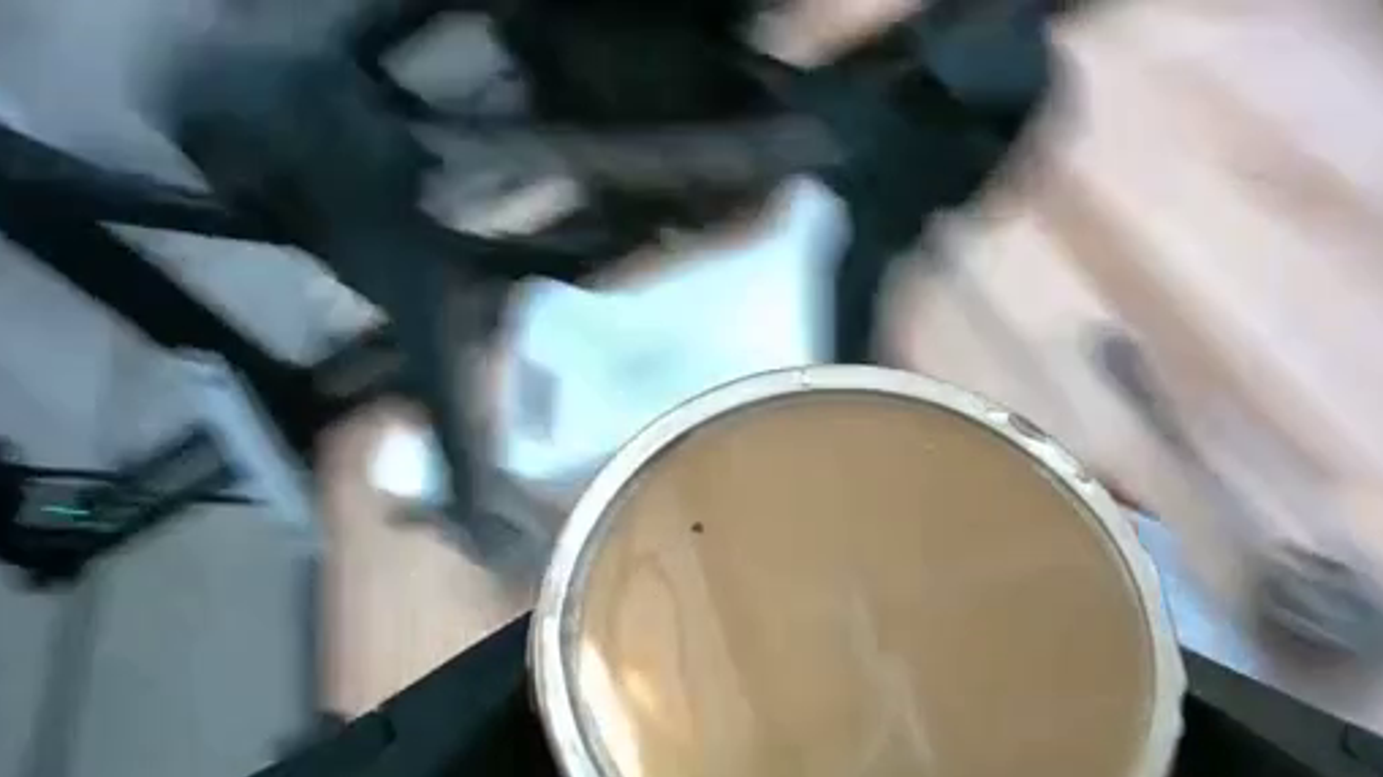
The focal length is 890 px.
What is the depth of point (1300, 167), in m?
0.454
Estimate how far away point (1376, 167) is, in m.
0.437
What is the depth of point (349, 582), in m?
0.569
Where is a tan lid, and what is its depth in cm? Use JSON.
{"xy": [859, 666], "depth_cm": 8.3}
